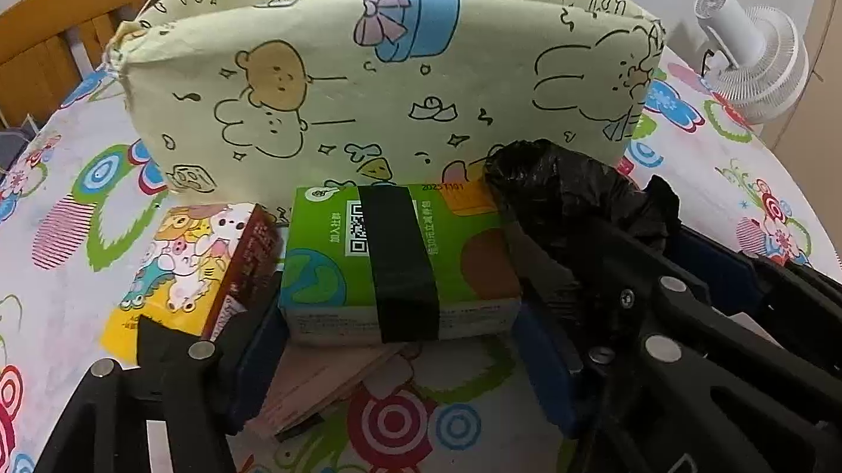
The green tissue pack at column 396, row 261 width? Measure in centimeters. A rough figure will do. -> 7
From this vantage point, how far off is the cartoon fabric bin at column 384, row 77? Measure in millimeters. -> 104
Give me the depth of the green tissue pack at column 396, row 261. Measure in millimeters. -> 109
